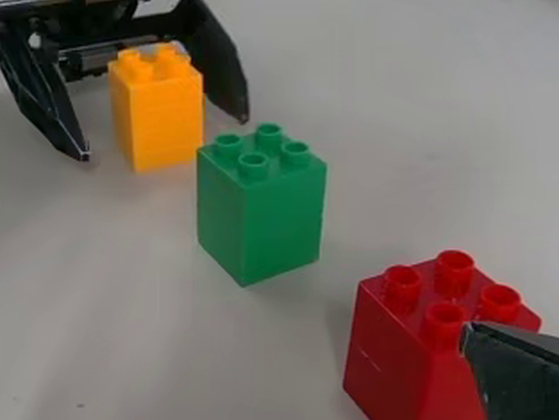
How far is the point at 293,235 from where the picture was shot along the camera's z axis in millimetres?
243

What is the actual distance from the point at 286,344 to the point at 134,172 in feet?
0.40

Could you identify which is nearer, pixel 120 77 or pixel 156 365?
pixel 156 365

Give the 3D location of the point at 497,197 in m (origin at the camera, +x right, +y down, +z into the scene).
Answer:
(0.086, -0.004, 0.298)

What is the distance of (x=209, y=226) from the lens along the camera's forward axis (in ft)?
0.82

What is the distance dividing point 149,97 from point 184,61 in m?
0.02

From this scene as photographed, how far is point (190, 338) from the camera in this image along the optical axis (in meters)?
0.22

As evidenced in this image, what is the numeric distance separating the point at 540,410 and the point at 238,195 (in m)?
0.15

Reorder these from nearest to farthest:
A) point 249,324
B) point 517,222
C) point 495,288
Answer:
1. point 495,288
2. point 249,324
3. point 517,222

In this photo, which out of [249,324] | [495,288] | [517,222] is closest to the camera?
[495,288]

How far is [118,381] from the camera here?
0.20 m

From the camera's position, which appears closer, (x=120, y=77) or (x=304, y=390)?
(x=304, y=390)

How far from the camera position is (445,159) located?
1.062ft

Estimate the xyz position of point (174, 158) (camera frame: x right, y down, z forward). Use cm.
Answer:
(-4.6, -2.2, 30.8)

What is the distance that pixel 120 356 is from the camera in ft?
0.68

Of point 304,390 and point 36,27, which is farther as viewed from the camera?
point 36,27

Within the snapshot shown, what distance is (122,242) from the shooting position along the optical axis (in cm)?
26.0

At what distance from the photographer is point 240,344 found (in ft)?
0.71

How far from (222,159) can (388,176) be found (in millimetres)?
97

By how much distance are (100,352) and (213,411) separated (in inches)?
1.65

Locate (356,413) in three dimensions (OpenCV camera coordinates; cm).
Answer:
(2.1, 5.7, 19.5)

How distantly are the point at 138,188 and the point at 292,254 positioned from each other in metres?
0.08

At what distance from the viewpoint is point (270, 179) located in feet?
0.75
